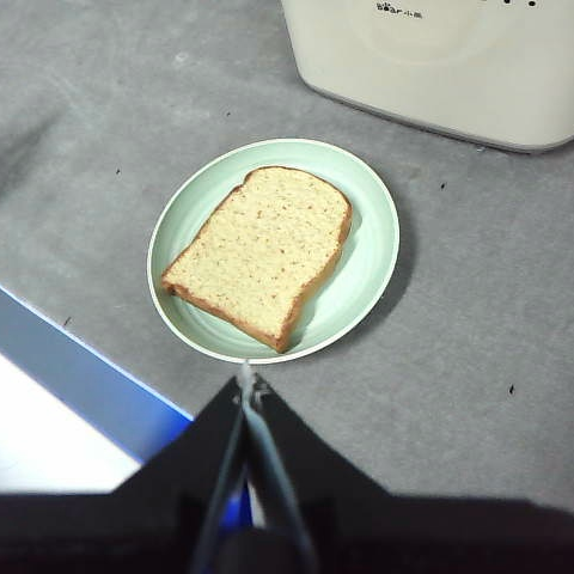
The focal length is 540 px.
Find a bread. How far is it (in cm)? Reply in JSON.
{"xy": [266, 248], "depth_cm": 41.3}
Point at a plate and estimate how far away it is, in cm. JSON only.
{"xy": [355, 286], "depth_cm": 40.4}
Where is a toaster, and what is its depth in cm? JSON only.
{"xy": [513, 74], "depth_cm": 34.5}
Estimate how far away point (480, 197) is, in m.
0.412
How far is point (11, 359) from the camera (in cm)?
46.1
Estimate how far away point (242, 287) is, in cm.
40.3
